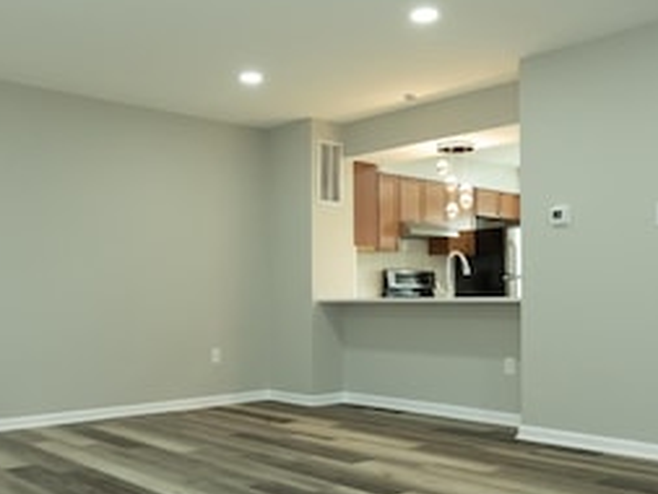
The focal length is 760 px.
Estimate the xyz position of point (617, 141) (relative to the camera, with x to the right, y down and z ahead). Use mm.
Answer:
(1681, -601, 4444)

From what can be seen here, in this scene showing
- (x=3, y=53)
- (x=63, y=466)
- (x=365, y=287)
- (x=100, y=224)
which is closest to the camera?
(x=63, y=466)

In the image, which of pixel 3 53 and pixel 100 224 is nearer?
pixel 3 53

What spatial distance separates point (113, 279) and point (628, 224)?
147 inches

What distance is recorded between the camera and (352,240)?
6878 mm

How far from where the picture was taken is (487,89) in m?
5.65

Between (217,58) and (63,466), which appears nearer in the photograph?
(63,466)

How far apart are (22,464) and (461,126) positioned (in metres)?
3.82

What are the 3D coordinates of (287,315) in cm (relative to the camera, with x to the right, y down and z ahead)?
(-37, 63, 668)

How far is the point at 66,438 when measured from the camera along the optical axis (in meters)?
4.90

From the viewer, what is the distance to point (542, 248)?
474 cm

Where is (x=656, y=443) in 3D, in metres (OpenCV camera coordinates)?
(1.84, 1.11, 4.17)

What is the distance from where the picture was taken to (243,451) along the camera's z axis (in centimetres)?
447

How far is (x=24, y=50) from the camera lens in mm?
4766

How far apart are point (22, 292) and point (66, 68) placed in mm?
1587

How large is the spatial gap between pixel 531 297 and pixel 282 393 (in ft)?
9.07

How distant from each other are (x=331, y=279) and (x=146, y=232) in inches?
64.1

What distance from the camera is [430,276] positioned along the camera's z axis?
24.5 ft

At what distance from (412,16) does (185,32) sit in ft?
4.25

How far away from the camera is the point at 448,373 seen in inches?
230

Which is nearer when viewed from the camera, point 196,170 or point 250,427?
point 250,427

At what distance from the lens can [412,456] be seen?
432cm

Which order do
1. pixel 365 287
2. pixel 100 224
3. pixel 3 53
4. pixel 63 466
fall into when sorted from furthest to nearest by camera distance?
pixel 365 287
pixel 100 224
pixel 3 53
pixel 63 466
